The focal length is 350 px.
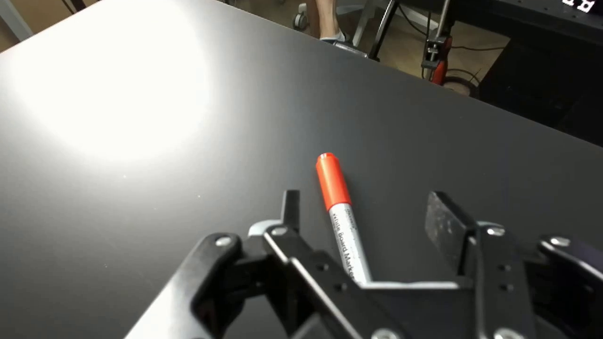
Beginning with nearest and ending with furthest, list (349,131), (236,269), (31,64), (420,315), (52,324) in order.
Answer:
(420,315), (236,269), (52,324), (349,131), (31,64)

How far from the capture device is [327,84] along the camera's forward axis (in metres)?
0.353

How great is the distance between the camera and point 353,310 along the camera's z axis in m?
0.077

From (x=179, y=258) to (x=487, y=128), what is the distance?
281 millimetres

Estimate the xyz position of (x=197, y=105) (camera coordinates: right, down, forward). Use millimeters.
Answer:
(-106, -66, 345)

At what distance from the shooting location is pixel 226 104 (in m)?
0.343

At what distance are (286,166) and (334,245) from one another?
0.266 ft

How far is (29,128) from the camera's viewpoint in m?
0.337

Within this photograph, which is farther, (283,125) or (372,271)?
(283,125)

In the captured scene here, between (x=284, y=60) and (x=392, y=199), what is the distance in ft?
0.658

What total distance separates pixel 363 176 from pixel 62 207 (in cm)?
24.8

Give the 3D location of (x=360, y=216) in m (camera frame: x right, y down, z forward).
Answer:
(0.044, 0.035, 0.265)

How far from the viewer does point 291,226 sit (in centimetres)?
12.7

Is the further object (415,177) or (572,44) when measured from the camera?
(572,44)

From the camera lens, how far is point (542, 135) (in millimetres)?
303

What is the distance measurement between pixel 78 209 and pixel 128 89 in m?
0.142

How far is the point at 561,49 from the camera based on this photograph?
41.8 centimetres

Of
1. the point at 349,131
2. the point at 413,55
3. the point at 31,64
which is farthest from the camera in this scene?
the point at 413,55

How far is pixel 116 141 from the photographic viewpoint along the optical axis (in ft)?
1.055

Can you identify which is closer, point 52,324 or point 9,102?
point 52,324

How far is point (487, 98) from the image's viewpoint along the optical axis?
2.516 ft

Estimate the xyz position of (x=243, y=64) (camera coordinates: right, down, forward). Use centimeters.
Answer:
(-6.5, -11.7, 37.8)

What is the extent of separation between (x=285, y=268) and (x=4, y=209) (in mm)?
302
